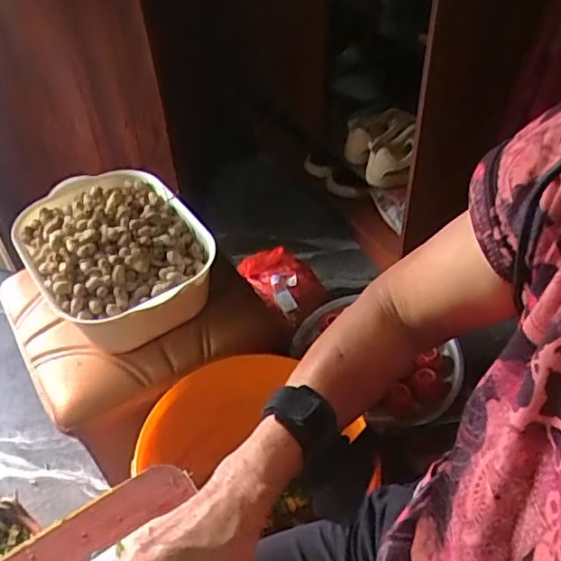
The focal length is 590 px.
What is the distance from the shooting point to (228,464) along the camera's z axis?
15.94 inches

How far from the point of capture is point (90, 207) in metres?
0.951

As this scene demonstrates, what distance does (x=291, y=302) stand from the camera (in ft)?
4.323

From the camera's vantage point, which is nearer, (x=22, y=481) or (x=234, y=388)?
(x=234, y=388)

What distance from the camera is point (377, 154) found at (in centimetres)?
135.4

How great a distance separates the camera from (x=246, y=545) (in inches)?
14.43

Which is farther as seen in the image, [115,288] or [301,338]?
[301,338]

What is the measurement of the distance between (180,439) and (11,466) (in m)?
0.488

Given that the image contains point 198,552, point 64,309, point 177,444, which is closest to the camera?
point 198,552

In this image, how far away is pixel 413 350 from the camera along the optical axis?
46.3 cm

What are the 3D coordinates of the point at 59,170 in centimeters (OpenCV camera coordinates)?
(-70.4, -35.0, 188.5)

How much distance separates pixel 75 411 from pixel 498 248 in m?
0.650

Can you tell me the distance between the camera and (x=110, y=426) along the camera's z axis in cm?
83.8

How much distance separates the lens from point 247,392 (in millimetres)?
932

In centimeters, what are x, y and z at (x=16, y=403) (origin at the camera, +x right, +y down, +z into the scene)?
(-57.7, 26.9, 129.1)

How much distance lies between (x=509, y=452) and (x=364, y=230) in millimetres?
1524

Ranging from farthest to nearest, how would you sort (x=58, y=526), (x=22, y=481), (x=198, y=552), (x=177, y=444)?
(x=22, y=481), (x=177, y=444), (x=58, y=526), (x=198, y=552)

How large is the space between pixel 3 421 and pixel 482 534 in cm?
118.5

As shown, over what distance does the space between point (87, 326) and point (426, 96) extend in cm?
69.6

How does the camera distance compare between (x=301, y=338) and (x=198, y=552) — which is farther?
(x=301, y=338)

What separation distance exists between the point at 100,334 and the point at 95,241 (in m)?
0.164

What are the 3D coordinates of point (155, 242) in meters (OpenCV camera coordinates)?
(-0.187, -0.057, 0.884)

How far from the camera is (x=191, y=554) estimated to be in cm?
35.4
